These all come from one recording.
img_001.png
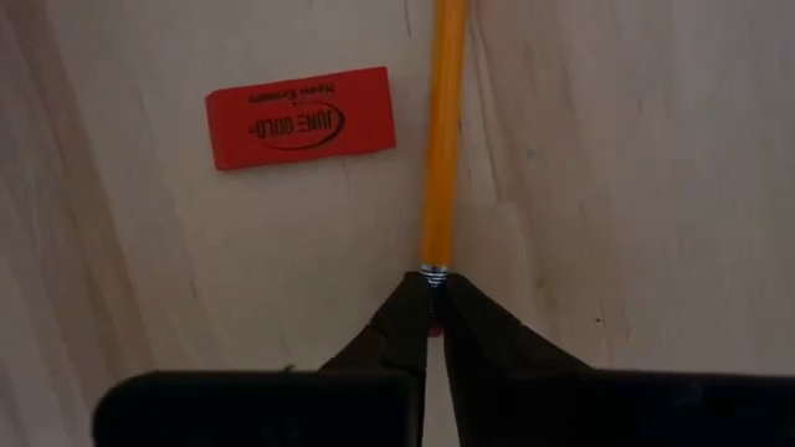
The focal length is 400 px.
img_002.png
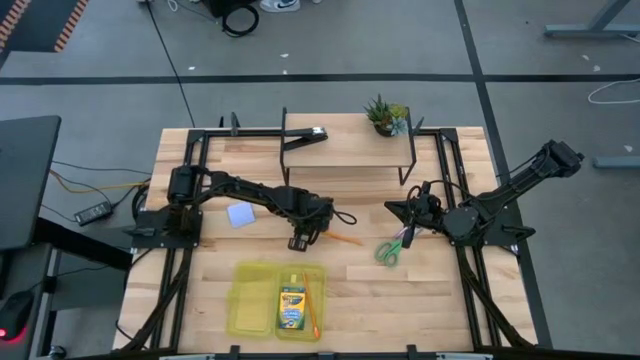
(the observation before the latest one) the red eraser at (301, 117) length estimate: 4.2 centimetres
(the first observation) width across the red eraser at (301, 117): 1.8 centimetres
